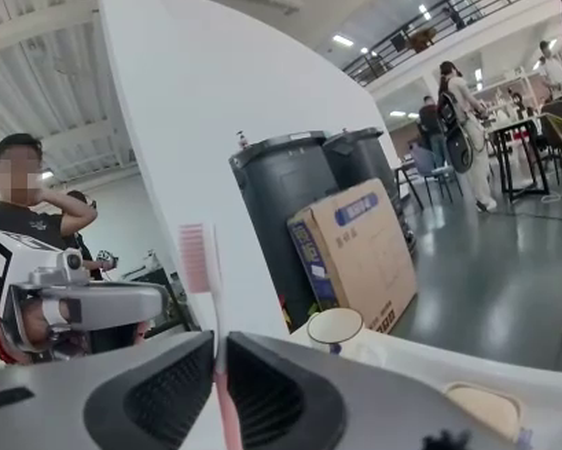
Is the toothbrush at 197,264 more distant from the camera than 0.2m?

No.

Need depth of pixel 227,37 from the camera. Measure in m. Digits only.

1.58

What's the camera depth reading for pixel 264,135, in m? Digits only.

1.59

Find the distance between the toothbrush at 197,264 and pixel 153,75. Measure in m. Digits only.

0.69

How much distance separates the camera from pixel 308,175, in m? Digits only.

1.04

